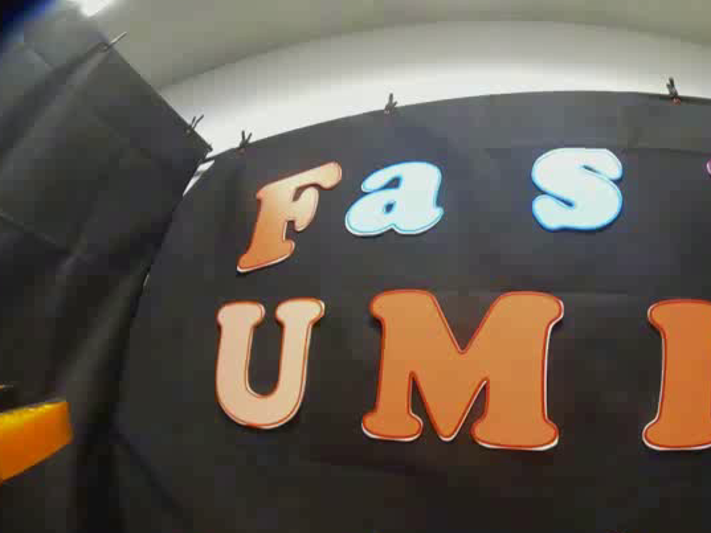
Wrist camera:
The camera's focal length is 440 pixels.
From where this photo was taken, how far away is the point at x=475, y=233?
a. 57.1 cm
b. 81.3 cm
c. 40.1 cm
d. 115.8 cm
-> b
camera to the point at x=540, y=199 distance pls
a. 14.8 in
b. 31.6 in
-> b
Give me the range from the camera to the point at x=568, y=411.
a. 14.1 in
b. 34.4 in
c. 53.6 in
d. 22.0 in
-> d
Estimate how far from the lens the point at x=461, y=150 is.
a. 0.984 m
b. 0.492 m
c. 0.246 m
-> a
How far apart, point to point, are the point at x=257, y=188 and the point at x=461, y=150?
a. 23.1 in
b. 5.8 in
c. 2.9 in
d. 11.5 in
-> a
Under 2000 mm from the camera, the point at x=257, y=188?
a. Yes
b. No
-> a
